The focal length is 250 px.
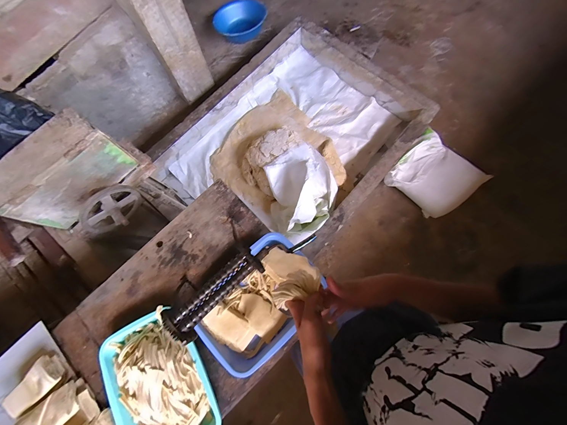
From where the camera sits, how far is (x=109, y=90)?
4.692ft

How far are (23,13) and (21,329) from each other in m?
1.356

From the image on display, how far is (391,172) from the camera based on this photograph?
1462mm

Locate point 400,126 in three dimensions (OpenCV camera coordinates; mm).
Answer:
(767, -561, 1629)

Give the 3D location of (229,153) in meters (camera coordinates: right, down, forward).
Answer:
(-0.358, -0.395, 1.657)

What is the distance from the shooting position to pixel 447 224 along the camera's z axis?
153.0 centimetres

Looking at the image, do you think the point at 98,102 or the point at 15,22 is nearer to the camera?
the point at 15,22

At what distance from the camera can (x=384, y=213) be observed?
158.7 centimetres

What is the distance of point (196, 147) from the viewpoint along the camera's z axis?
5.365 ft

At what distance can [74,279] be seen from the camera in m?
1.089

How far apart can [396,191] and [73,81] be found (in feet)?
6.194

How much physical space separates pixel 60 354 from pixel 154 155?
111.5cm

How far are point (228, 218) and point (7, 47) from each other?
131.4 cm

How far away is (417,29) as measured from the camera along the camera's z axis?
1.949 m

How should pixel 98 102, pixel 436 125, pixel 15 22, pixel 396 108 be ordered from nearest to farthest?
1. pixel 15 22
2. pixel 98 102
3. pixel 396 108
4. pixel 436 125

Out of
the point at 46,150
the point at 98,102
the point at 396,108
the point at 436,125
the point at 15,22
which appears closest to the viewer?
the point at 46,150

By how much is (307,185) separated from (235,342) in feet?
3.166

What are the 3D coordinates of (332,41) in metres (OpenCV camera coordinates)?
(0.320, -1.117, 1.625)

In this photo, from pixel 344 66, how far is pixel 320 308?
5.749 feet

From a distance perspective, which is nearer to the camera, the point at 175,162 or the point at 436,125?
the point at 175,162

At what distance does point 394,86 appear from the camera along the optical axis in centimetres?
153.1

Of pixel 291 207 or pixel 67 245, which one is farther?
pixel 291 207

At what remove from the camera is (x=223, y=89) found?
159.2 cm
